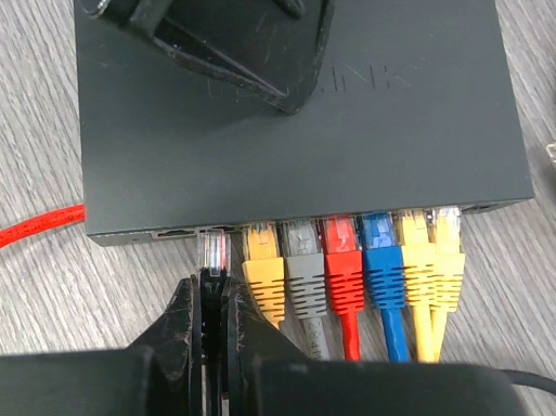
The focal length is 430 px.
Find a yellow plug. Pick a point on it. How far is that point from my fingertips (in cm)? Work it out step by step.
Where the fingertips would meet: at (219, 293), depth ≈ 14.9 cm
Yellow plug: at (262, 269), depth ≈ 14.3 cm
Forward = object depth − fingertip depth = 14.3 − 14.9 = -0.6 cm
Right of the fingertips ≈ 1.5 cm
Down from the fingertips ≈ -0.9 cm
Total distance = √(forward² + right² + down²) = √((-0.6)² + 1.5² + (-0.9)²) = 1.8 cm
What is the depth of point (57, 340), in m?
0.163
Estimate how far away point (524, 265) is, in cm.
17.6
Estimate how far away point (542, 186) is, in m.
0.180
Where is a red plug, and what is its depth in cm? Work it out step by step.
Location: (341, 254)
Edge pixels: (328, 290), (362, 287)
Apparent size = √((362 − 328)² + (290 − 287)²) = 34 px
Real size ≈ 1.2 cm
Distance from the camera = focal length × real size ÷ apparent size = 430 × 1.2 ÷ 34 = 15.2 cm
